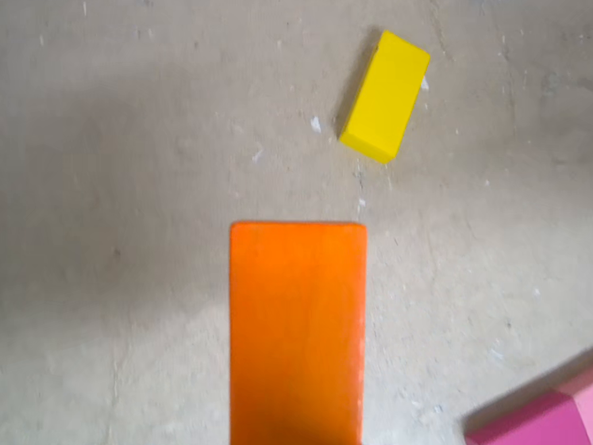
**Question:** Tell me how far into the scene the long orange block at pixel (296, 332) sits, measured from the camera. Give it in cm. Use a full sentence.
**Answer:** In this image, the depth of the long orange block at pixel (296, 332) is roughly 8 centimetres.

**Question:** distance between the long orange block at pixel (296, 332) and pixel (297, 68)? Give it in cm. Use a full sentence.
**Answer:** A string stretched from the long orange block at pixel (296, 332) to pixel (297, 68) would measure 18 centimetres.

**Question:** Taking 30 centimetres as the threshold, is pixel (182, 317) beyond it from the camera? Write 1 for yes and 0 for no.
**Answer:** 0

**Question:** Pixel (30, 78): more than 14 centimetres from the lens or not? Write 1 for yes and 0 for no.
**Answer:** 1

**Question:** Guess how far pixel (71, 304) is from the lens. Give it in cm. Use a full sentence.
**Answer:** Relative to the camera, pixel (71, 304) sits at a depth of 18 centimetres.

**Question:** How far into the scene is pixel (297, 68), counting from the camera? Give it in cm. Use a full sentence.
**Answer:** From the look of it, pixel (297, 68) is 22 centimetres from the camera.

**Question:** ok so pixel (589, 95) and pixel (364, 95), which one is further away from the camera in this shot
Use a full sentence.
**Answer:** Between pixel (589, 95) and pixel (364, 95), the one lying at greater depth is pixel (589, 95).

